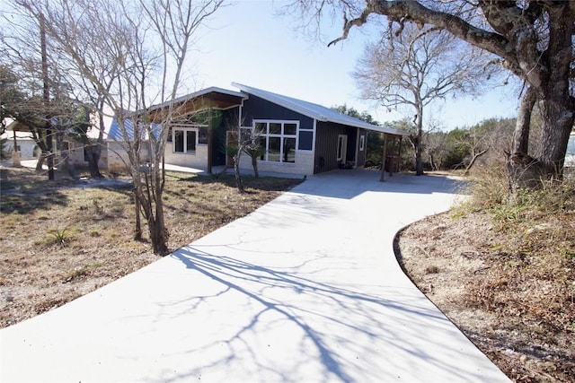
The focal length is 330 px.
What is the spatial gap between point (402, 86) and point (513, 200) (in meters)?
13.4

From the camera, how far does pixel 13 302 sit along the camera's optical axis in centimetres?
329

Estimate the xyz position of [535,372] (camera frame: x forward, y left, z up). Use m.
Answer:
(2.26, -1.67, -1.22)

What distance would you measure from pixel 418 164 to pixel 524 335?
46.9ft

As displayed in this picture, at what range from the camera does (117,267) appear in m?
4.22

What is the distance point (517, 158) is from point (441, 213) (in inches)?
75.8

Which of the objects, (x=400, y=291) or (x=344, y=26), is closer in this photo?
(x=400, y=291)

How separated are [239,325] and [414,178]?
13.6m

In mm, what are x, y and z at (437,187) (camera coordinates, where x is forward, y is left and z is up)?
(11664, -5241, 125)

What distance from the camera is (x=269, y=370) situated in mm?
2258

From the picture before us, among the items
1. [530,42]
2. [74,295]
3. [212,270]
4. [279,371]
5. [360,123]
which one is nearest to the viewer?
[279,371]

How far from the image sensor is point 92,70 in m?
4.38

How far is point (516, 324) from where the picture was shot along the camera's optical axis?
2.85 meters

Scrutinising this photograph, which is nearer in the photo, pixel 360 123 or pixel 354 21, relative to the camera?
pixel 354 21

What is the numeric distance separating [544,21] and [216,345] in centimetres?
765

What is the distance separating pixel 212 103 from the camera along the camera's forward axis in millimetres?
13547

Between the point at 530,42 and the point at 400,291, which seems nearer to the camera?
the point at 400,291

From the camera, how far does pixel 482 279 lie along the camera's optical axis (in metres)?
3.67

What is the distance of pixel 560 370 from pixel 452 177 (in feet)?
47.1

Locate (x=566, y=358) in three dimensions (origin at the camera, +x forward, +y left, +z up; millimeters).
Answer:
(2389, -1989, -1192)

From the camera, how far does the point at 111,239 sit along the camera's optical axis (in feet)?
18.0

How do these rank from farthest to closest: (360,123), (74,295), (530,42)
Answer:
1. (360,123)
2. (530,42)
3. (74,295)

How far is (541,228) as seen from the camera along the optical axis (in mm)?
4070
